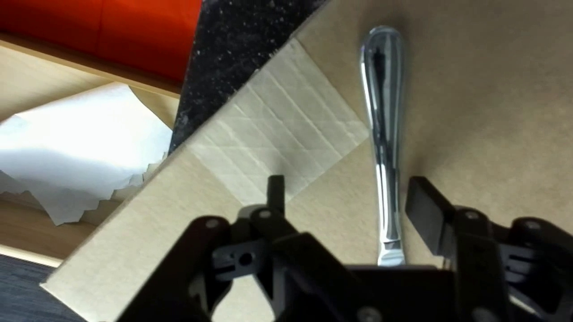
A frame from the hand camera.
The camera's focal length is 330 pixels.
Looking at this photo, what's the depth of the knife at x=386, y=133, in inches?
6.2 in

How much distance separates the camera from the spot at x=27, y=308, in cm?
131.5 cm

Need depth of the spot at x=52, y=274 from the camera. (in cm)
18.4 cm

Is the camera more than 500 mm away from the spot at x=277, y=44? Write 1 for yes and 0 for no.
0

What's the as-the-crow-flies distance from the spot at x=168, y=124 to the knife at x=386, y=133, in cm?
30.5 cm

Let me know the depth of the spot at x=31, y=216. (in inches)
15.9 in

